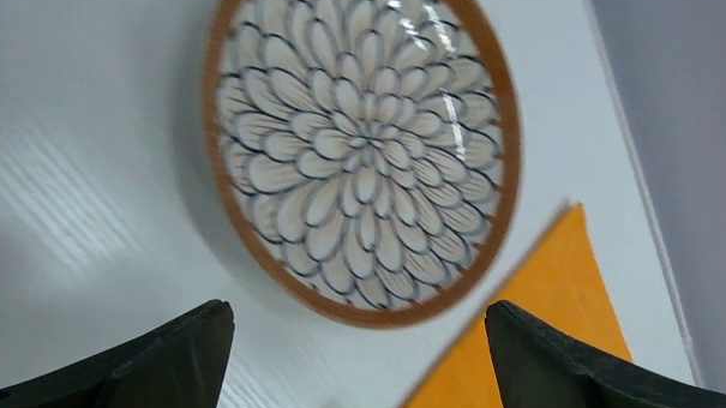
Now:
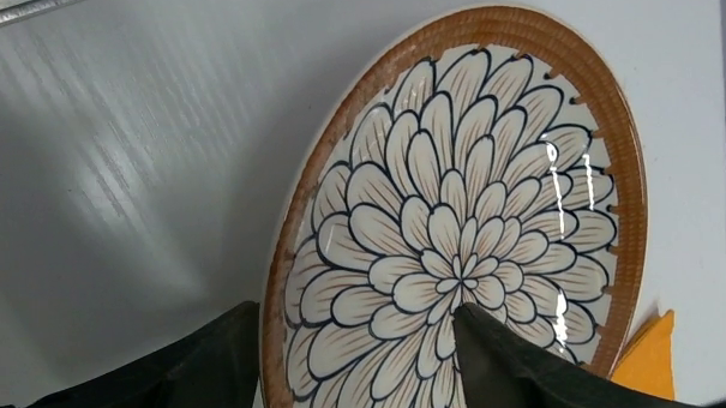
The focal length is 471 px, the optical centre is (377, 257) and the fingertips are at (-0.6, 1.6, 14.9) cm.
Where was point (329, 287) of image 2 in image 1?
[257, 126]
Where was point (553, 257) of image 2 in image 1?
[449, 134]
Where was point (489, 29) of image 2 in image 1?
out of view
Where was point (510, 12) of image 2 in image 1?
out of view
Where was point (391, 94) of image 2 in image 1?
out of view
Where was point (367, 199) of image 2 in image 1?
[280, 65]
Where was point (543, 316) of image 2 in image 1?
[449, 182]
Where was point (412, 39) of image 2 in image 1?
out of view
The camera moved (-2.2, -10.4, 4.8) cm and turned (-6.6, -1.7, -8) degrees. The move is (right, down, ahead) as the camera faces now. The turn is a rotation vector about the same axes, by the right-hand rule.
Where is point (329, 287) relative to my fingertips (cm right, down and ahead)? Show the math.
Match in image 1: (257, 126)
Lens distortion: small
With the camera's turn undone = (257, 126) rotated by (6.6, 1.7, 8) degrees = (291, 51)
Parallax in y = 51 - 287 = -236 px
Pixels from centre = 51 - 257 = -206 px
Depth = (focal length * move down - pixels from centre * move ahead) / parallax = (471 * (-10.4) - (-206) * 4.8) / (-236) = (-4898.4 - (-988.8)) / (-236) = -3909.6 / (-236) = 16.6 cm
Right of the camera = (x - centre x) * depth / focal length = (329 - 377) * 16.6 / 471 = -1.7 cm
Down from the camera = (y - centre y) * depth / focal length = (287 - 257) * 16.6 / 471 = 1.1 cm
Offset = (right, down, depth) - fingertips = (-1.7, 1.1, 16.6) - (-0.6, 1.6, 14.9) = (-1.1, -0.5, 1.7) cm
Between the fingers? maybe
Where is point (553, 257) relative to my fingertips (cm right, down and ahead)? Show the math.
Match in image 1: (449, 134)
Lens distortion: small
With the camera's turn undone = (449, 134) rotated by (6.6, 1.7, 8) degrees = (487, 86)
Parallax in y = 86 - 257 = -171 px
Pixels from centre = 86 - 257 = -171 px
Depth = (focal length * move down - pixels from centre * move ahead) / parallax = (471 * (-10.4) - (-171) * 4.8) / (-171) = (-4898.4 - (-820.8)) / (-171) = -4077.6 / (-171) = 23.8 cm
Right of the camera = (x - centre x) * depth / focal length = (553 - 377) * 23.8 / 471 = 8.9 cm
Down from the camera = (y - centre y) * depth / focal length = (257 - 257) * 23.8 / 471 = 0.0 cm
Offset = (right, down, depth) - fingertips = (8.9, 0.0, 23.8) - (-0.6, 1.6, 14.9) = (9.5, -1.6, 8.9) cm
Between the fingers? no
